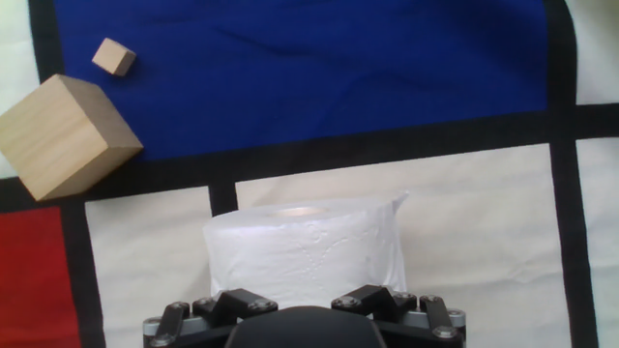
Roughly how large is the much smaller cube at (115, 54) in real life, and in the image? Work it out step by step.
Physical span ≈ 2.2 cm
Edge pixels: (106, 71), (121, 45)
Span in pixels = sqrt((121 - 106)^2 + (71 - 45)^2) = 30 px
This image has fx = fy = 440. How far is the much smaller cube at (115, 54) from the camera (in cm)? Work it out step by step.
Depth = focal length * physical span / span in pixels = 440 * 2.2 / 30 = 32.3 cm
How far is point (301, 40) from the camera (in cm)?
33.8
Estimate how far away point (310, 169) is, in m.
0.341
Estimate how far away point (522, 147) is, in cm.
33.8
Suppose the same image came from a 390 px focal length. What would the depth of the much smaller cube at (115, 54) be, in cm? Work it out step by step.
Depth = focal length * physical span / span in pixels = 390 * 2.2 / 30 = 28.6 cm
